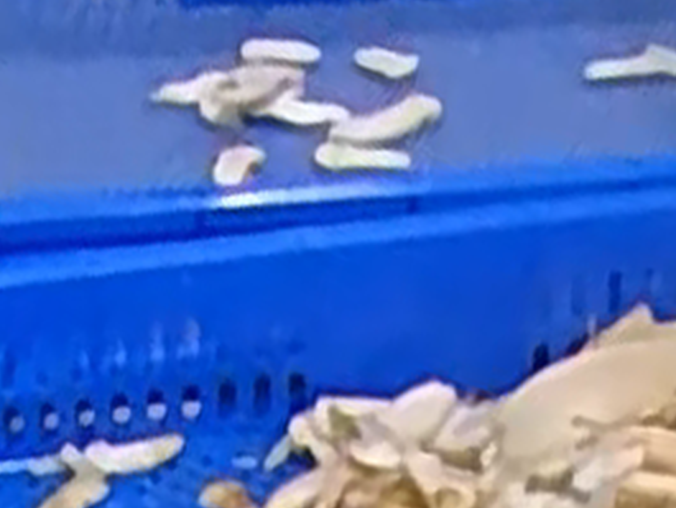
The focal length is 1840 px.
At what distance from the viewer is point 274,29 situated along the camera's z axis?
1.087 metres

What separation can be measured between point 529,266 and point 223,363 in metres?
0.138

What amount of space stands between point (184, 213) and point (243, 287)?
0.129 ft

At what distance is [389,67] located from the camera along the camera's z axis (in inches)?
39.88

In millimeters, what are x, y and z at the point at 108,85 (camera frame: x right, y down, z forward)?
(-130, -95, 1037)

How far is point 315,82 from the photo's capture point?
40.42 inches

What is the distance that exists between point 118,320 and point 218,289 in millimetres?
45

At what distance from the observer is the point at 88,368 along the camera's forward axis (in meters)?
0.782

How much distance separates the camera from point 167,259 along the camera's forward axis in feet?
2.484

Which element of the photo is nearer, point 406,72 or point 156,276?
point 156,276

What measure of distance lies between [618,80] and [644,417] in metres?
0.404

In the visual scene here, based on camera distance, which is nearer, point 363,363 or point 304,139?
point 363,363

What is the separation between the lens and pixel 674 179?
30.62 inches

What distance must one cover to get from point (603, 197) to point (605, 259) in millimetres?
32

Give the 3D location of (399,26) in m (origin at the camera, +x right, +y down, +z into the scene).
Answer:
(0.035, -0.132, 1.072)

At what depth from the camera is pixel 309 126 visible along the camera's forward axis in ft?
3.208

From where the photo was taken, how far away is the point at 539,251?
79.6 centimetres

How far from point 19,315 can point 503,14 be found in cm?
39.8

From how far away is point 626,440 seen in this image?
2.098 ft

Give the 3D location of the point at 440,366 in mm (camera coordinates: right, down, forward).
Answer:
(44, 48, 800)
